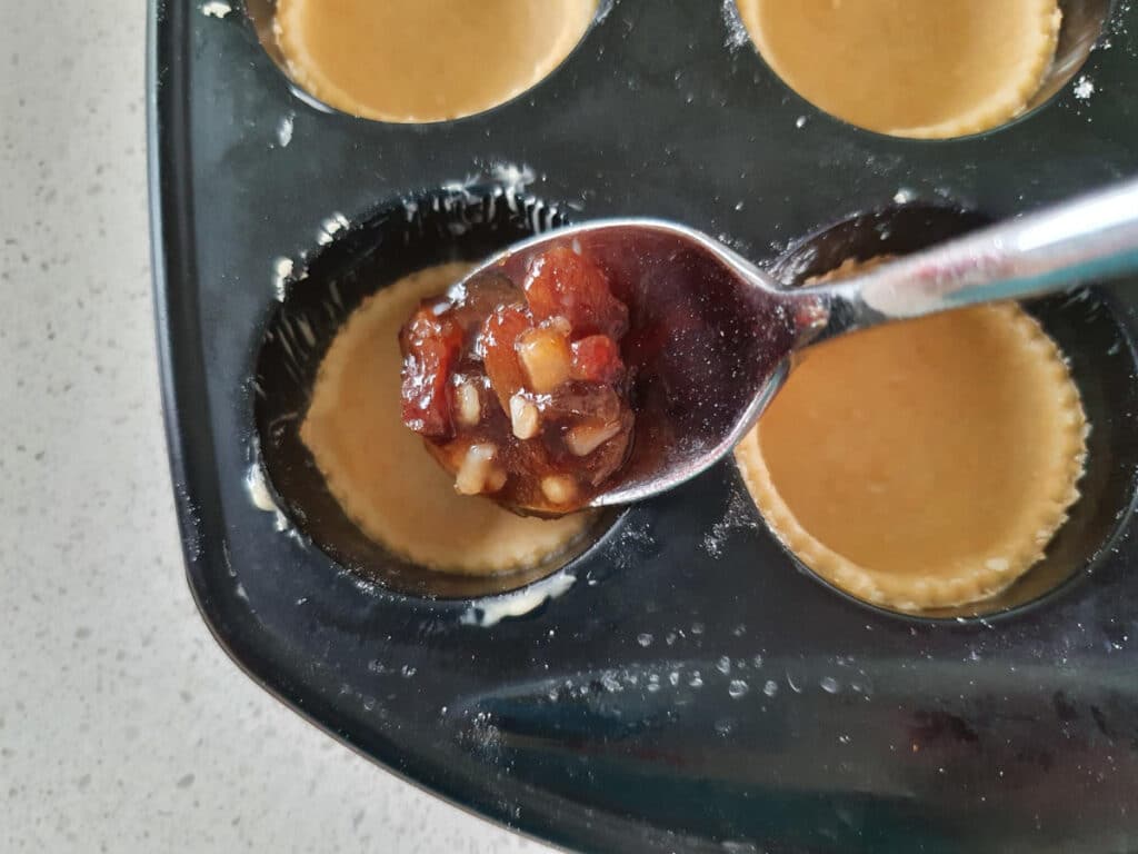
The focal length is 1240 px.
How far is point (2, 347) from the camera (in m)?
0.237
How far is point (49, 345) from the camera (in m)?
0.238
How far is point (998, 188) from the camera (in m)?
0.215
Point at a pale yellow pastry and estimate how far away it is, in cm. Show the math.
Pixel: (920, 458)
Opposite edges: (760, 509), (1081, 404)
Span in pixels = √((1081 − 760)² + (509 − 404)²) = 338 px
True span ≈ 6.2 cm
Distance from the camera = focal length × true span / span in pixels = 1240 × 6.2 / 338 = 22.7 cm
